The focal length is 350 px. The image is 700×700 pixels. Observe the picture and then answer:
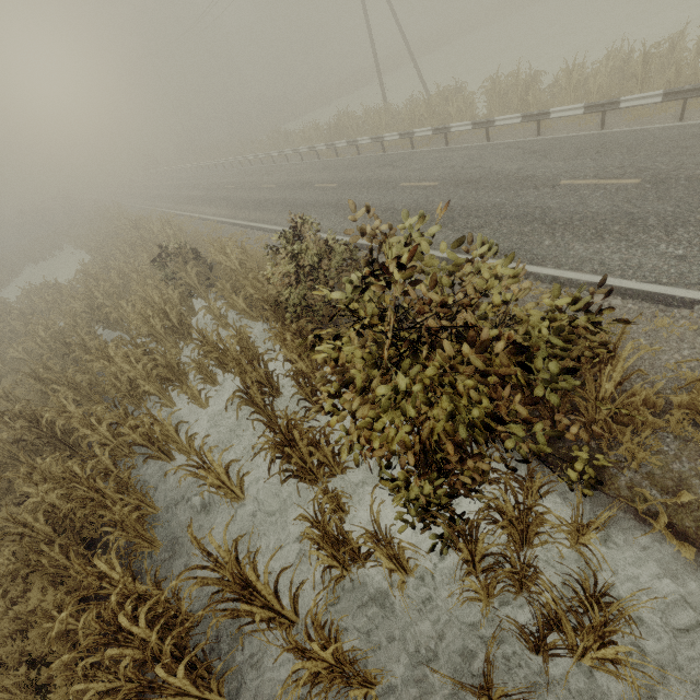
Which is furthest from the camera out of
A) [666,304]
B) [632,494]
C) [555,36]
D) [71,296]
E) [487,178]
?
[555,36]

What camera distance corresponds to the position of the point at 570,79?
1252 cm

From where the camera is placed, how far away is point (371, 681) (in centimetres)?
376

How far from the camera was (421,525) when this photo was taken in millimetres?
5191

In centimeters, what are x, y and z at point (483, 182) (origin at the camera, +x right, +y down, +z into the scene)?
(425, -533, 1111)

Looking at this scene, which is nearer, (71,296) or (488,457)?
(488,457)

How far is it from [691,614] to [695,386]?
2.68m

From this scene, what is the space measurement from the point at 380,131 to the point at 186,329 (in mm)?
14960

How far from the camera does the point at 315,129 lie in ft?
75.6

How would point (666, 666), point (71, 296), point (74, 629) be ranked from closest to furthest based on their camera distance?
1. point (666, 666)
2. point (74, 629)
3. point (71, 296)

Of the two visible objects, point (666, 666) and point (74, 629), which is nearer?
point (666, 666)

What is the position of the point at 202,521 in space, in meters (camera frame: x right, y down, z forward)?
(-2.72, 3.16, 6.46)

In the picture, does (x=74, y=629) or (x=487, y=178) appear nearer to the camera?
(x=74, y=629)

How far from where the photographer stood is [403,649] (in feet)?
13.9

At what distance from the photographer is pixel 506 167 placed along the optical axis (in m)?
11.3

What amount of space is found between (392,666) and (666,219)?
912cm

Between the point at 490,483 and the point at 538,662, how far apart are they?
191cm

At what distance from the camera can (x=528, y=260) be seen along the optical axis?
7.75m

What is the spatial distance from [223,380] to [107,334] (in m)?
8.53

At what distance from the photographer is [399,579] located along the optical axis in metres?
4.36

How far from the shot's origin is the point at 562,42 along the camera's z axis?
25.4 m
